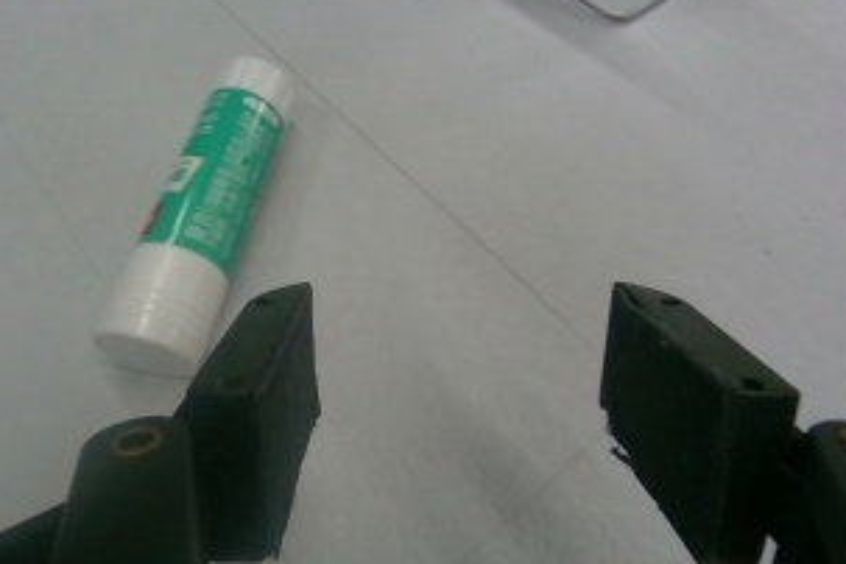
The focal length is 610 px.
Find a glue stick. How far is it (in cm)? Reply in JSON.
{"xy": [154, 330], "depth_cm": 14.1}
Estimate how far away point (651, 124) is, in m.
0.199
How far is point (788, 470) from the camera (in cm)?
6.7
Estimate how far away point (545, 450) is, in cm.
14.8
